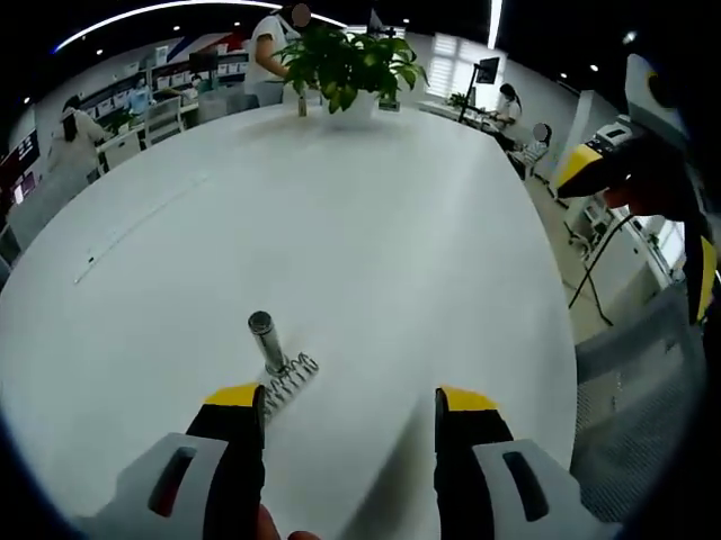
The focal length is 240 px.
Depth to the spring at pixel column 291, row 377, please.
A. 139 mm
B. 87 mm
A
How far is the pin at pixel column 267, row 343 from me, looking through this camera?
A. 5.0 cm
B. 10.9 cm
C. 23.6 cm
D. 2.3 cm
B
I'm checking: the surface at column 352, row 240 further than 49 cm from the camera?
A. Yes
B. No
B
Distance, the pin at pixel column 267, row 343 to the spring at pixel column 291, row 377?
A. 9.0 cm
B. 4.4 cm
B
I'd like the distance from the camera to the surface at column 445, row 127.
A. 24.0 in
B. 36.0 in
B
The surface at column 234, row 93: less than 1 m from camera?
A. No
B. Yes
A
